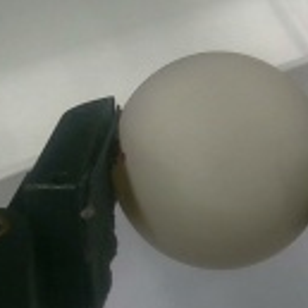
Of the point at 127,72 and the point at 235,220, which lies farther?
the point at 127,72

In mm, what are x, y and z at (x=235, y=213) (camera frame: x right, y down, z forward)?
(13, 9, 84)

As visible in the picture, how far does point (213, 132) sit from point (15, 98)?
219mm

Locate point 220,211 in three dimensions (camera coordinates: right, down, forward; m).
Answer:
(0.011, 0.009, 0.084)

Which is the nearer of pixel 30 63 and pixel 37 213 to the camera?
pixel 37 213

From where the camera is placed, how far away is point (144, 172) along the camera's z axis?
8.8 cm

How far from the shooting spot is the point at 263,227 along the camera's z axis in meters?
0.085

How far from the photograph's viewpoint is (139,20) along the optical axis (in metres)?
0.293

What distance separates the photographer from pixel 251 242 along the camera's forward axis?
0.087 metres

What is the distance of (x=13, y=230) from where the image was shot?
0.230 ft

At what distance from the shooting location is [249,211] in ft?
0.276

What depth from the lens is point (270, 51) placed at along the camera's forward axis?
1.019ft

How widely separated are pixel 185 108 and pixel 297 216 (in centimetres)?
2.6

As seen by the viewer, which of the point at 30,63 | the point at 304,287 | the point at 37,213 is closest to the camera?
the point at 37,213

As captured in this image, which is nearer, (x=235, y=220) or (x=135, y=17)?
(x=235, y=220)

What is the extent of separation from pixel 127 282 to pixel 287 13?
0.191 metres

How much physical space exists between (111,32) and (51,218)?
9.03 inches

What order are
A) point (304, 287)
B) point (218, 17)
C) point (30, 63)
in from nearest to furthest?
point (304, 287), point (30, 63), point (218, 17)

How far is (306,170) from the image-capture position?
0.087 meters

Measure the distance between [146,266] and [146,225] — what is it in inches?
6.78

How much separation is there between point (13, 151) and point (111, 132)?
0.193m

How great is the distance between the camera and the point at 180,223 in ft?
0.284

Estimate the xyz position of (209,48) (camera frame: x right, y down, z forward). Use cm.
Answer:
(3.3, -6.3, 30.8)
